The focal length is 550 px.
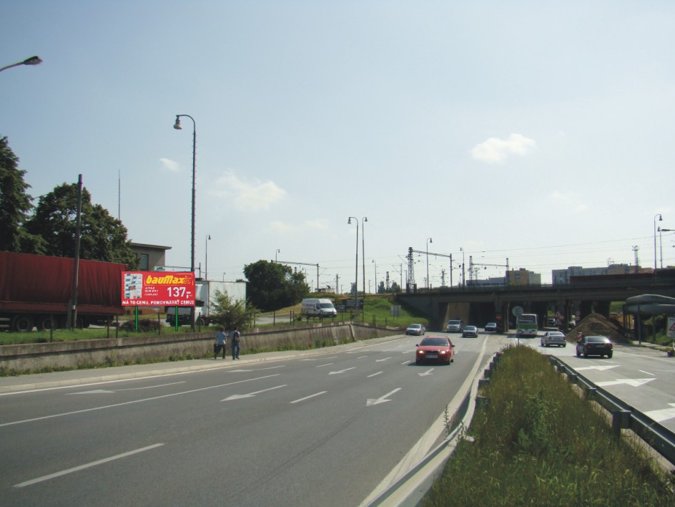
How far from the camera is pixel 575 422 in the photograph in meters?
7.27

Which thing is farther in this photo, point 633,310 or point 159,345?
point 633,310

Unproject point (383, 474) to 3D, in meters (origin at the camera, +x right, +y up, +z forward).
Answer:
(0.62, -2.95, 7.38)

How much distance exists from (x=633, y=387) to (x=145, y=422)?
1597 cm

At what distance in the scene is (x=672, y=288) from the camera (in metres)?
68.6

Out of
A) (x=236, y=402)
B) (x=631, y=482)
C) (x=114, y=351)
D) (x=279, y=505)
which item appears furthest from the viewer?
(x=114, y=351)

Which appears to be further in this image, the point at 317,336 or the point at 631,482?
the point at 317,336

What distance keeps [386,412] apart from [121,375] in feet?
39.2

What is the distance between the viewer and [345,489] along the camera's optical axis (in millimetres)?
6690

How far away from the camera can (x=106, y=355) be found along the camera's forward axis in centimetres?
2335

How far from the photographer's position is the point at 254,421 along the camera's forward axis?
1141 centimetres

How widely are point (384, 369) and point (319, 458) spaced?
17.8 meters

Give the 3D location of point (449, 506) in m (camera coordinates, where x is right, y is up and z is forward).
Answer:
(0.92, -2.07, 4.53)

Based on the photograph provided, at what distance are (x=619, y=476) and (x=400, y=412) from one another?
8.11 m

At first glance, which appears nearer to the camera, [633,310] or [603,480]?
[603,480]

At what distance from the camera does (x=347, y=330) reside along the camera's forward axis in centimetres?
5443

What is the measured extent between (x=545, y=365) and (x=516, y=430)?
30.6 ft

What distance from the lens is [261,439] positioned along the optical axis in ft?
31.5

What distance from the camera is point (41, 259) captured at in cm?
3001

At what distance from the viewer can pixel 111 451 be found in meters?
8.47

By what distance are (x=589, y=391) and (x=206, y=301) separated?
4263 centimetres

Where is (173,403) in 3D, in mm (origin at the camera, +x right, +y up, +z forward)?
(-4107, -3752, 13887)

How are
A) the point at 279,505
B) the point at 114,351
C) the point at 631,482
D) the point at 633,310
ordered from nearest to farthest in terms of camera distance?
the point at 631,482 < the point at 279,505 < the point at 114,351 < the point at 633,310
